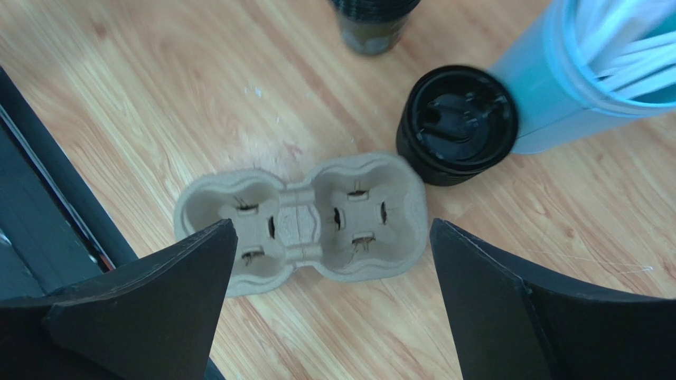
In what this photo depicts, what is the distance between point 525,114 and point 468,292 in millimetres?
233

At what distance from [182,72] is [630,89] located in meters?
0.405

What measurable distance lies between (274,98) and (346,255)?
18.6 cm

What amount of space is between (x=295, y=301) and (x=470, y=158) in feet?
0.722

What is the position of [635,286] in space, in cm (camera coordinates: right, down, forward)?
(29.9, 9.7, 33.3)

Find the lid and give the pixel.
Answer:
(465, 120)

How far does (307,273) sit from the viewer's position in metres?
0.353

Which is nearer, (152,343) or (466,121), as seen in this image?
(152,343)

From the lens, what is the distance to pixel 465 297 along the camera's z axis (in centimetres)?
11.1

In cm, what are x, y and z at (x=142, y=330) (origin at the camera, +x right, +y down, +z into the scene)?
(-4.5, 3.3, 7.9)

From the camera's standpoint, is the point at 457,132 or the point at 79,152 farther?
the point at 79,152

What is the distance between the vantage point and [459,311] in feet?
0.385

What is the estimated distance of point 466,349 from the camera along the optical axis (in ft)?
0.366

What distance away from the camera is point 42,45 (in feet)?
1.274

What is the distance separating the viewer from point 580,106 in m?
0.234

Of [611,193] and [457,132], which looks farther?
[611,193]

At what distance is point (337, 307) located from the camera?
13.72 inches

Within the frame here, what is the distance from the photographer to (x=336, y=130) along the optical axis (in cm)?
36.2
